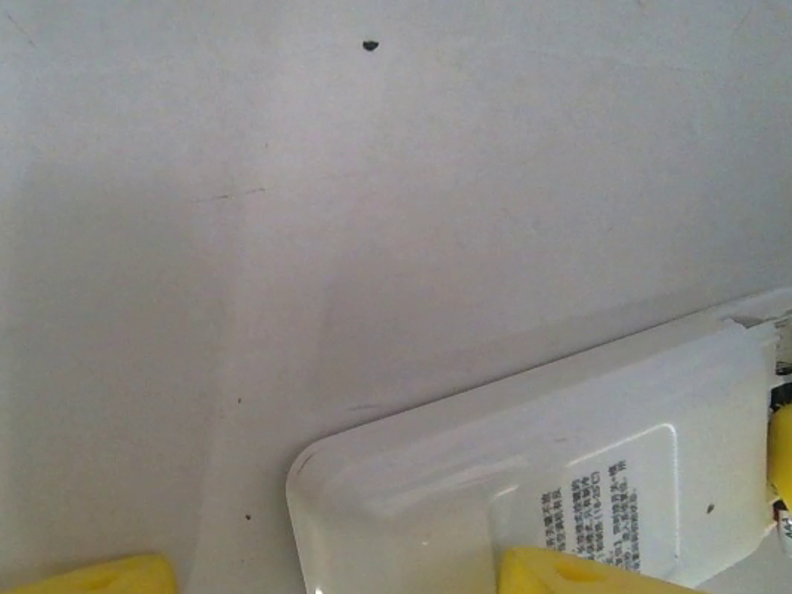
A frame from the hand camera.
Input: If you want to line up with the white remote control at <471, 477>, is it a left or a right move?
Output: Right
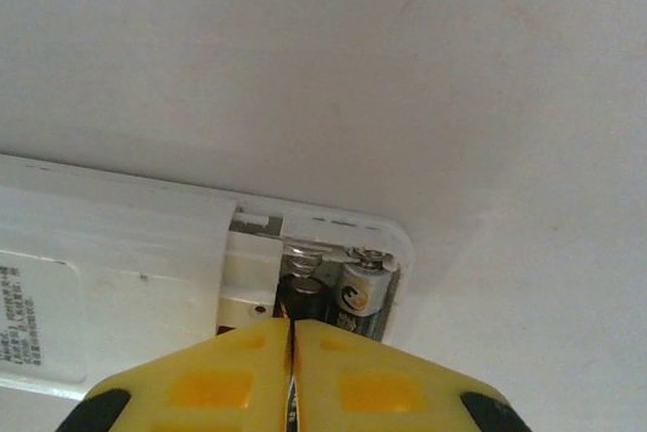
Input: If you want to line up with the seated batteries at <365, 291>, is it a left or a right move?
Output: Right
